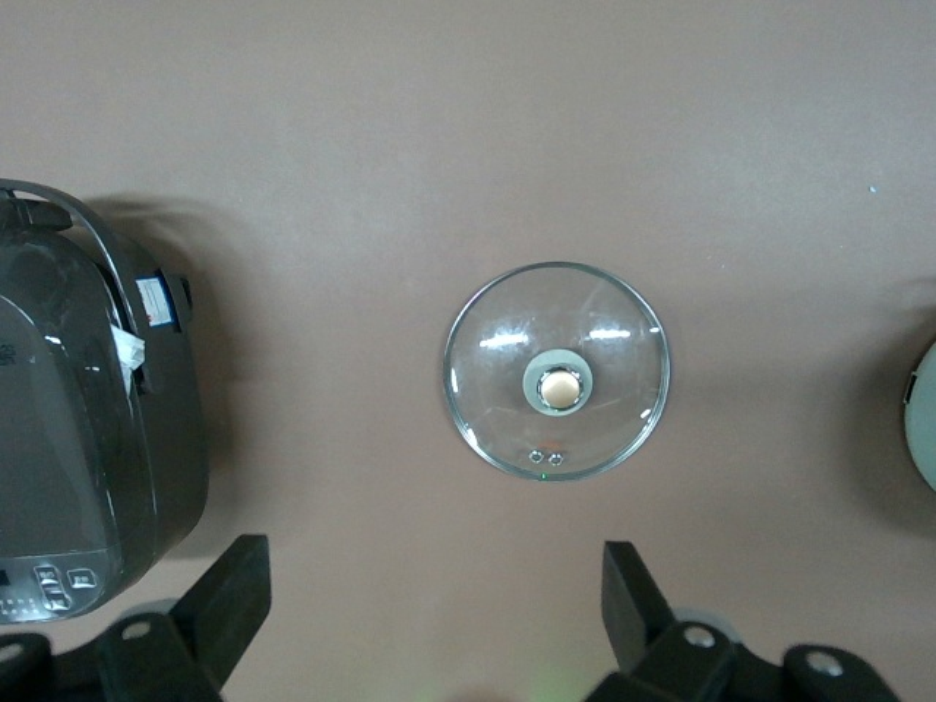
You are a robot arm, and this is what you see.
The end effector reaches the lid at (x=557, y=351) with its fingertips after moving 9.7 cm to the right, 3.1 cm up and 42.1 cm forward.
